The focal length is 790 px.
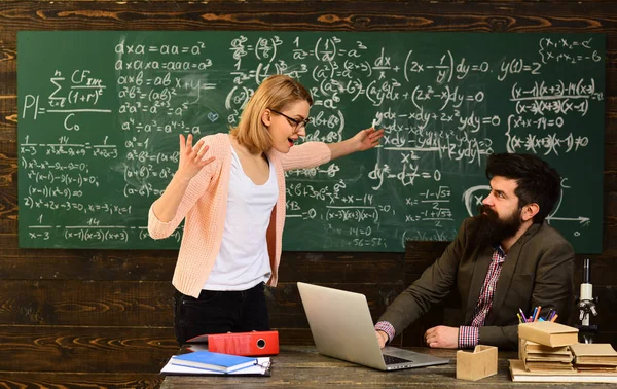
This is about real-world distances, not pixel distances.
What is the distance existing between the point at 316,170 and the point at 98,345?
4.61 ft

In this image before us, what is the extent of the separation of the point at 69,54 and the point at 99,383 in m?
1.65

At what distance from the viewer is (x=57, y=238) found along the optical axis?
3908mm

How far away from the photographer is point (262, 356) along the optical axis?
227 centimetres

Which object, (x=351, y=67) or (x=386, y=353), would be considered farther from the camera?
(x=351, y=67)

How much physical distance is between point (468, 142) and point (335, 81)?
72 cm

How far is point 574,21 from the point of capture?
3.89 metres

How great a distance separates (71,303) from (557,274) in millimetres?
2428

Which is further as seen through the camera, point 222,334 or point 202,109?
point 202,109

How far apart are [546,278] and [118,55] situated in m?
2.34

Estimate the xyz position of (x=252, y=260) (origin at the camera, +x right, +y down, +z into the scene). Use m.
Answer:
(-0.19, 0.23, 2.73)

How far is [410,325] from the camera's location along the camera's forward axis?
2.98 metres

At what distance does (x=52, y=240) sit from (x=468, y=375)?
253cm

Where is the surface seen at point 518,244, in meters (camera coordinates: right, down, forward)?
(0.72, 0.17, 2.70)

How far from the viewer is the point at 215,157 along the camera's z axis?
2.60 meters

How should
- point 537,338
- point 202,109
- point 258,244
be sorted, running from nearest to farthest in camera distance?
point 537,338 < point 258,244 < point 202,109

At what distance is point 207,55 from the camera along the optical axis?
3.88 meters

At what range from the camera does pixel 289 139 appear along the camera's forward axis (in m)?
2.79

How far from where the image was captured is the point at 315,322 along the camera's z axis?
2.29m

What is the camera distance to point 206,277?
260cm

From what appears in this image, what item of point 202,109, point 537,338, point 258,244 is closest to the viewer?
point 537,338

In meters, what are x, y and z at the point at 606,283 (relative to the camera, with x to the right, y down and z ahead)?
(1.47, 0.44, 3.91)
